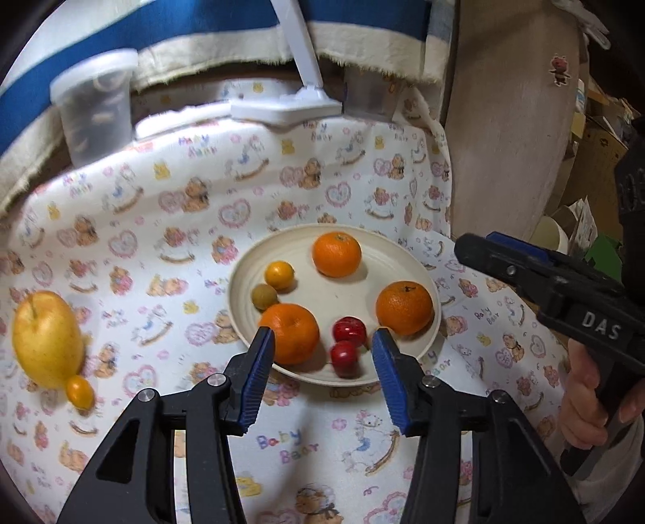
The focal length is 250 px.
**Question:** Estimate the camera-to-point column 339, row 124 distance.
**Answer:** About 25.8 cm.

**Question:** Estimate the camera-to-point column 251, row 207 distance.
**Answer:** About 26.0 cm.

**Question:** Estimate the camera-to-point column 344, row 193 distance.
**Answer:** About 30.9 cm.

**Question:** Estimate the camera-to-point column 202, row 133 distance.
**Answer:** About 19.3 cm.

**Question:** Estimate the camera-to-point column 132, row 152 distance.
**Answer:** About 16.2 cm.

